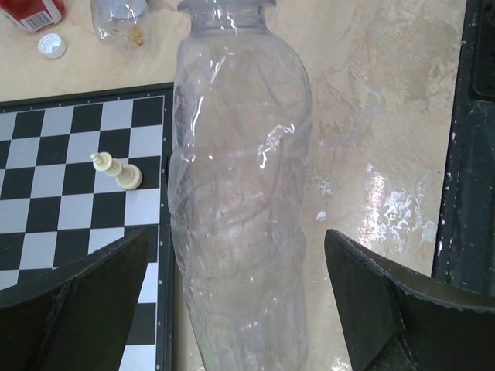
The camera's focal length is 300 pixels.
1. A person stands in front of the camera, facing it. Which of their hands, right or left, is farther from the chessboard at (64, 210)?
left
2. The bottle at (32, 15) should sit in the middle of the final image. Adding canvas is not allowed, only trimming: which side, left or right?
right
